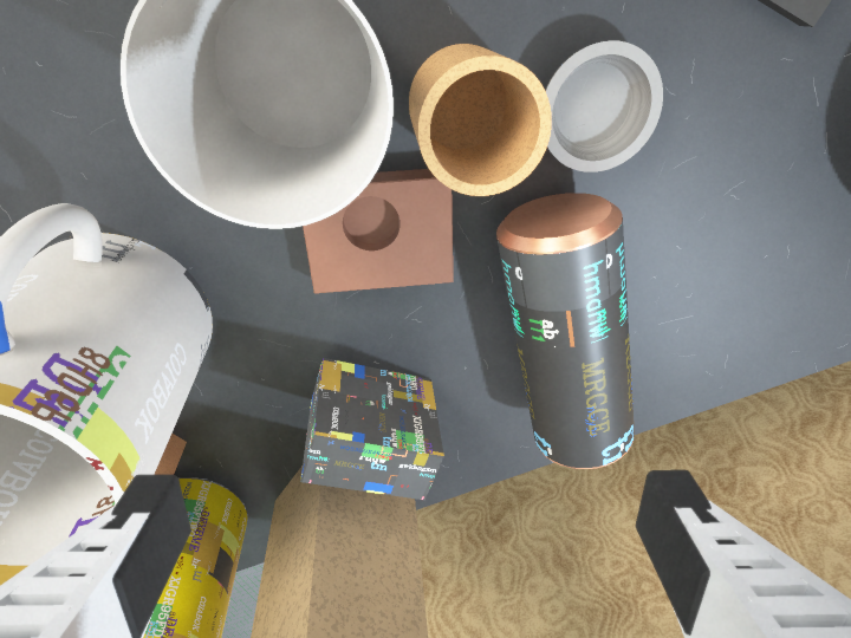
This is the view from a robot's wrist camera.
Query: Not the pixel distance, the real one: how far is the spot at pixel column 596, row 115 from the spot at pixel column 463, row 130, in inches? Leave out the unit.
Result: 2.3
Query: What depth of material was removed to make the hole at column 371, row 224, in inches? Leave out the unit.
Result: 0.3
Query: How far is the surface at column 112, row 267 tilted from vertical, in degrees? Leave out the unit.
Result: 1
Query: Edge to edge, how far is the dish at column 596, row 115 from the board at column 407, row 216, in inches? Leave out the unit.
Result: 1.6
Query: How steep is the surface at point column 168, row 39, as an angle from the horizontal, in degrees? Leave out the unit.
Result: 87
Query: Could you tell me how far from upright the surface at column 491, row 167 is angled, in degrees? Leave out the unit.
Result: 0
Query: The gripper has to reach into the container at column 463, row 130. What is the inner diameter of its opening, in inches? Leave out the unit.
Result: 1.5
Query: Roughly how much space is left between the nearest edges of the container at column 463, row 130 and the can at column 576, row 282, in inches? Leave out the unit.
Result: 1.0
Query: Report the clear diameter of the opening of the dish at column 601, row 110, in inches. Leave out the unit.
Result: 1.6
